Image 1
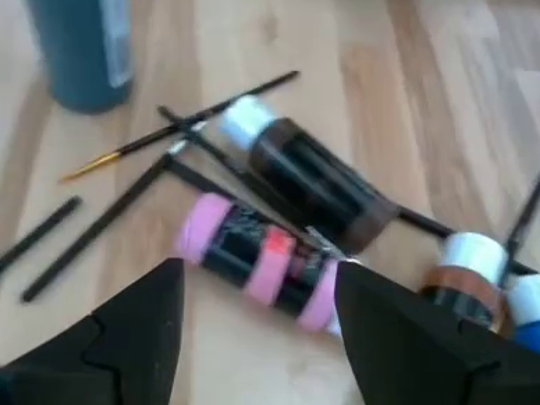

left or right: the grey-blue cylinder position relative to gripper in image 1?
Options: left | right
left

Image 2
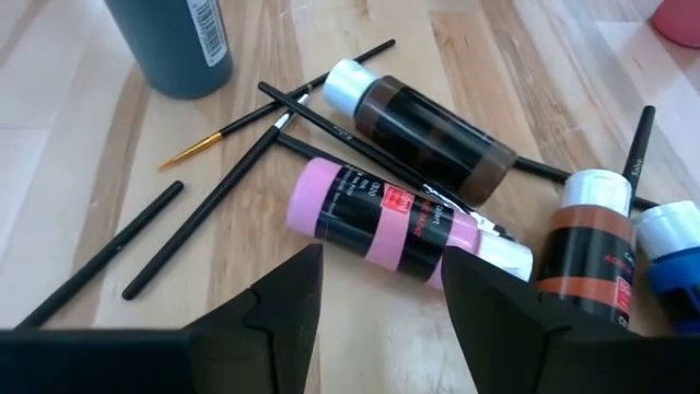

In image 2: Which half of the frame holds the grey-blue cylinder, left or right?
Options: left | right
left

